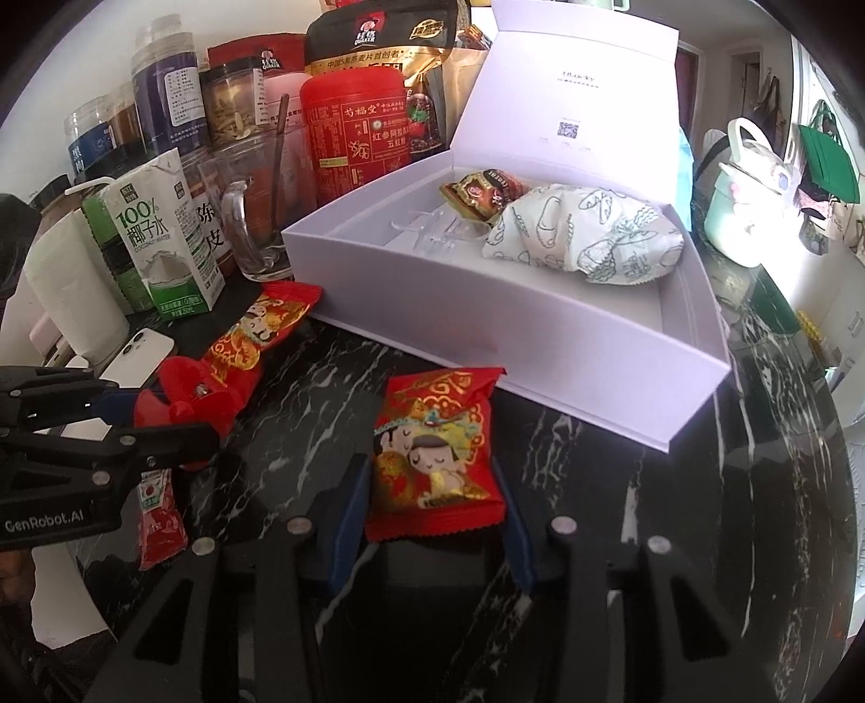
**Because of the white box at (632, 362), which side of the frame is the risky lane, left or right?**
right

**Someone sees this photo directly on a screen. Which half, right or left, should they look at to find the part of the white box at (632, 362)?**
right

